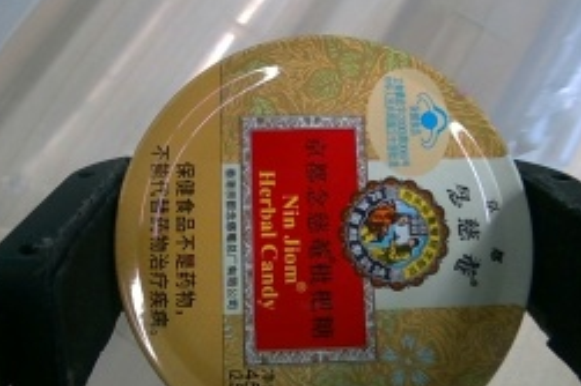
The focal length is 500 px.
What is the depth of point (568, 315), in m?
0.079
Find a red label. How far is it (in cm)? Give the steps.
Location: (306, 290)
Opposite edges: (299, 130), (311, 347)
Apparent size = sqrt((311 - 299)^2 + (347 - 130)^2) = 217 px
True size ≈ 3.4 cm
Depth = focal length * true size / apparent size = 500 * 3.4 / 217 = 7.8 cm
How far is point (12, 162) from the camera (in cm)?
23.0
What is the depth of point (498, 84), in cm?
24.5
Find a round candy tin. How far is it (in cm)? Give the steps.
Location: (322, 218)
Opposite edges: (119, 234), (528, 234)
Apparent size = 528 - 119 = 409 px
True size ≈ 6.6 cm
Depth = focal length * true size / apparent size = 500 * 6.6 / 409 = 8.1 cm
